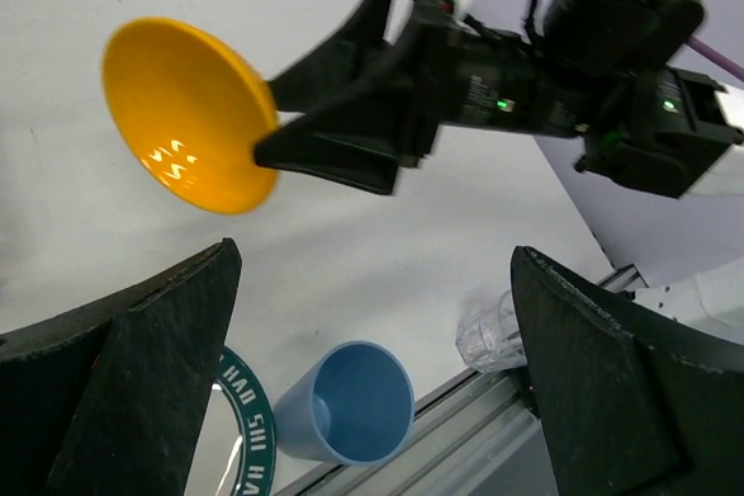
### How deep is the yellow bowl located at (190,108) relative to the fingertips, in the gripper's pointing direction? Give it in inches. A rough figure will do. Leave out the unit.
6

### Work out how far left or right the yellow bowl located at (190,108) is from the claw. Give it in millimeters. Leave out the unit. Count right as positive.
-123

